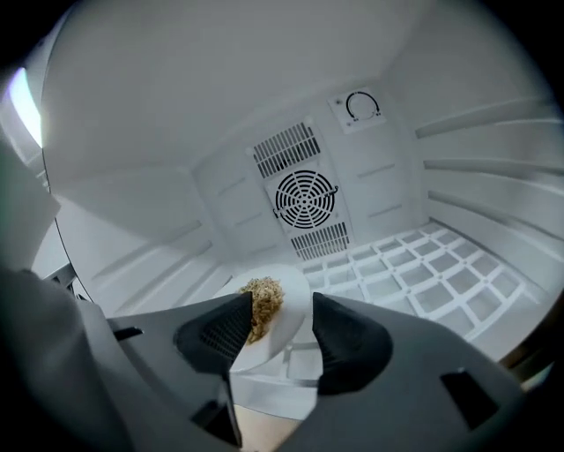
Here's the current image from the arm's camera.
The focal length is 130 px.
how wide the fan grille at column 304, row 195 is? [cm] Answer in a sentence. The breadth of the fan grille at column 304, row 195 is about 8 centimetres.
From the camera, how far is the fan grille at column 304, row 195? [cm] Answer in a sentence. From the viewpoint of this photo, the fan grille at column 304, row 195 is 17 centimetres away.
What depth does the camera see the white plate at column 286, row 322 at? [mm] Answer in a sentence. The white plate at column 286, row 322 has a depth from the camera of 109 millimetres.
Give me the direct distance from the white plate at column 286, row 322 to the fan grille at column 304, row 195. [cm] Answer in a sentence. As the crow flies, the white plate at column 286, row 322 to the fan grille at column 304, row 195 is 15 centimetres.
